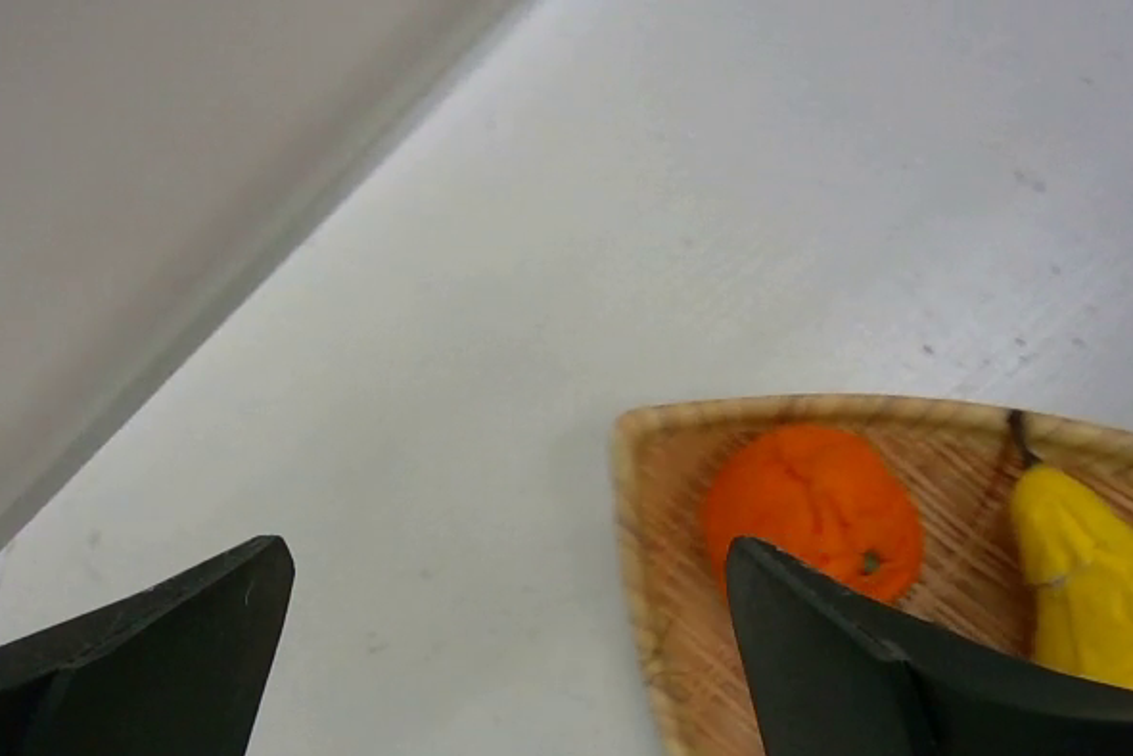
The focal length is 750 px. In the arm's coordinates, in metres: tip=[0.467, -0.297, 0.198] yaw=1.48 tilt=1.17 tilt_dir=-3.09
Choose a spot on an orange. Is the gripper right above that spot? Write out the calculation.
Orange: at (811, 511)
Where the gripper would land: (635, 604)
Gap right in the picture ≈ 0.060 m
Gap up in the picture ≈ 0.021 m
Picture right, in the arm's axes = (cos(yaw), sin(yaw)) = (cos(1.48), sin(1.48)) = (0.091, 0.996)
Picture up, in the arm's axes = (-sin(yaw), cos(yaw)) = (-0.996, 0.091)
Move = gap right × picture right + gap up × picture up = 0.060 × (0.091, 0.996) + 0.021 × (-0.996, 0.091) = (-0.015, 0.062) m
Goal = tip + move = (0.467, -0.297) + (-0.015, 0.062) = (0.452, -0.235) m
Length of the move = √((-0.015)² + 0.062²) = 0.064 m
Lined up (within 0.02 m)? 0.064 ≥ 0.02, so no
